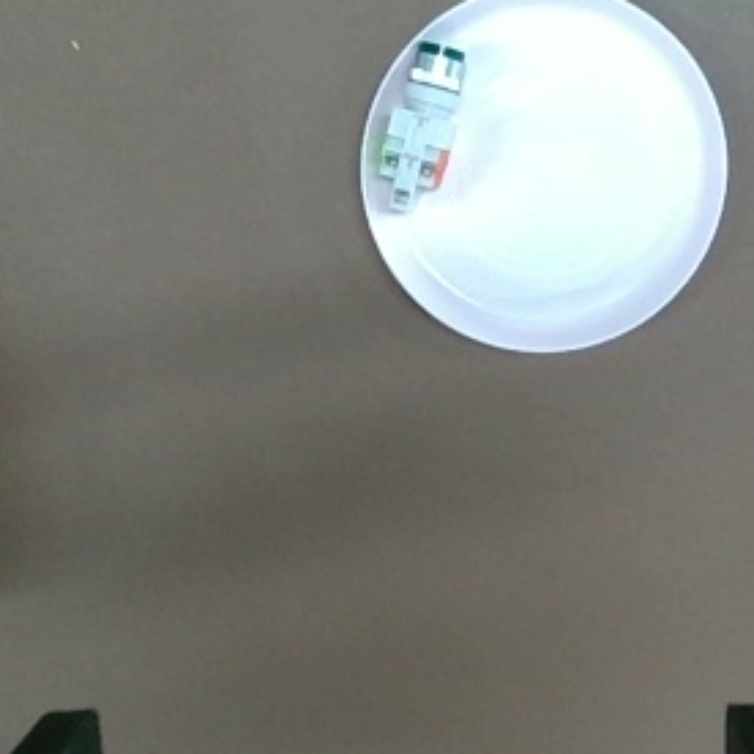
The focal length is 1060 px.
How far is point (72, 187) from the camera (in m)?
0.56
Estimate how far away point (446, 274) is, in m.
0.56
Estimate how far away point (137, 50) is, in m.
0.55
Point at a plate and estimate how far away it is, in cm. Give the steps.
Pixel: (572, 217)
Endpoints: (361, 168), (725, 168)
Size in the image = 725 - 361 = 364 px
Real size ≈ 18.4 cm
Distance from the camera = focal length · real size / size in the image = 1060 · 18.4 / 364 = 53.6 cm
